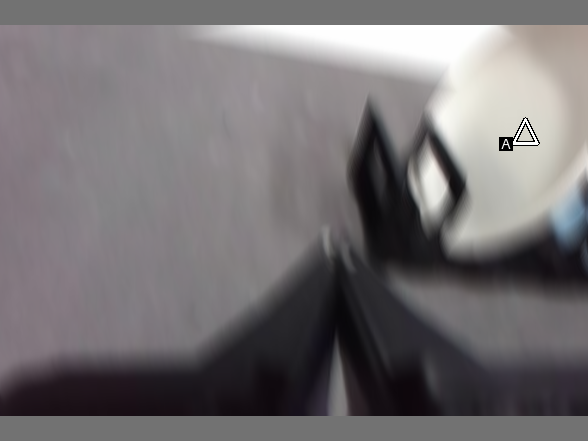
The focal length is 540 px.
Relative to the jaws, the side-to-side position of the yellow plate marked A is 148 mm to the right.
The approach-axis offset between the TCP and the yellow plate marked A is 289 mm.
